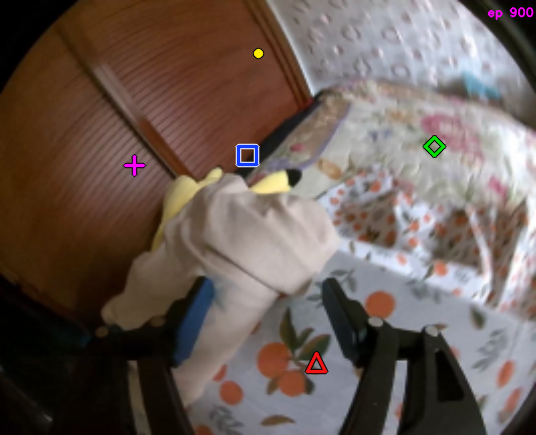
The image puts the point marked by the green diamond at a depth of 0.50m.
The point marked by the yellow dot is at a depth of 0.55m.
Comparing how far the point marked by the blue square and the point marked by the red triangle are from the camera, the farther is the point marked by the blue square.
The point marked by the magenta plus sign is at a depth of 0.45m.
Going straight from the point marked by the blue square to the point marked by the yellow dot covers 0.40m.
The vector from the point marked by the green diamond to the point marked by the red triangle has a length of 0.76m.
